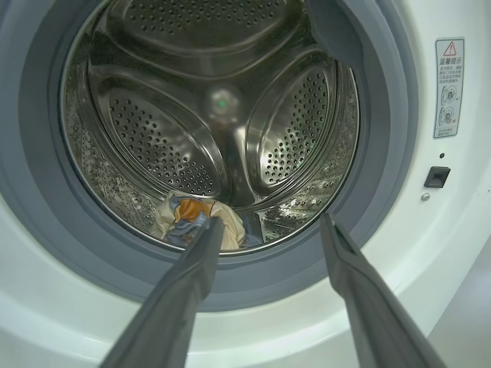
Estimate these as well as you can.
Measured end to end, the warning label is approximately 7.4 cm.
The distance between the camera and the warning label comes out to 18.8 cm.
